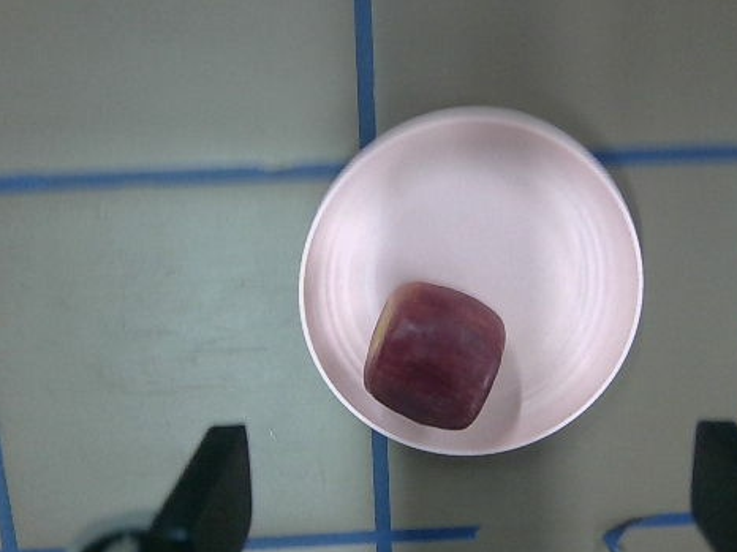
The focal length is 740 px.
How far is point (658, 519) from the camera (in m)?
0.491
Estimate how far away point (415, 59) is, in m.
0.421
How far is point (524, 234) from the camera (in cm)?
44.3
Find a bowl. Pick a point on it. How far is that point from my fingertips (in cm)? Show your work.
Where the fingertips would meet: at (469, 427), depth ≈ 15.9 cm
Bowl: at (475, 200), depth ≈ 43.8 cm
Ahead = object depth − fingertip depth = 43.8 − 15.9 = 27.9 cm
Right of the fingertips ≈ 2.3 cm
Down from the fingertips ≈ -6.7 cm
Straight-line distance = √(ahead² + right² + down²) = √(27.9² + 2.3² + (-6.7)²) = 28.8 cm
